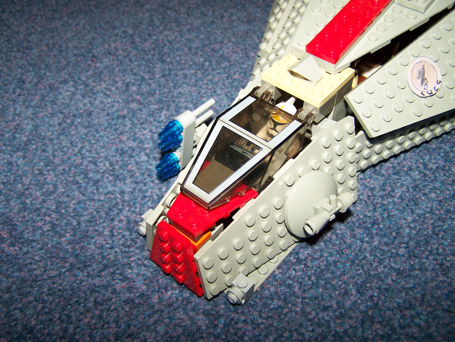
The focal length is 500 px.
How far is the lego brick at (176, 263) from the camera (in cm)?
22.1
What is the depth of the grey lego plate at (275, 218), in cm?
22.6
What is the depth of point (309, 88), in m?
0.236
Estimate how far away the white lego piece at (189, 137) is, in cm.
26.7
